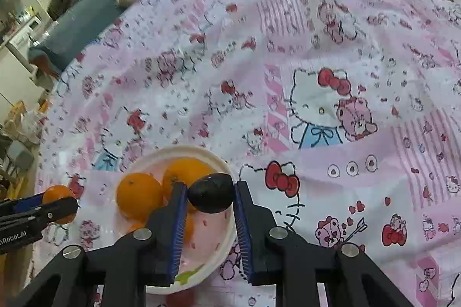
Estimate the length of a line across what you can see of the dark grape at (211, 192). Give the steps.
Real span ≈ 2.2 cm
Opposite edges: (204, 176), (220, 212)
Span in the image = √((220 − 204)² + (212 − 176)²) = 39 px
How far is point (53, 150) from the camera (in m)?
0.451
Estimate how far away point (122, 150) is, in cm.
37.6
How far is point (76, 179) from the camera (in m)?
0.360
